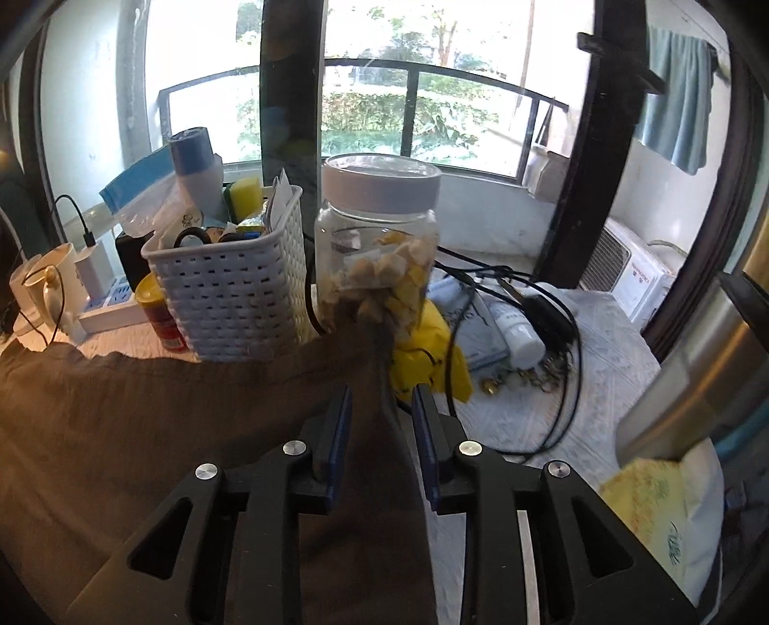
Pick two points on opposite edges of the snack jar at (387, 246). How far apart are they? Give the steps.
True size ≈ 6.8 cm
Edge pixels: (315, 238), (435, 252)
Apparent size = sqrt((435 - 315)^2 + (252 - 238)^2) = 121 px
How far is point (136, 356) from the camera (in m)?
0.212
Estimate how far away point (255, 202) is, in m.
0.190
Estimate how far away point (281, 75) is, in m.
0.213
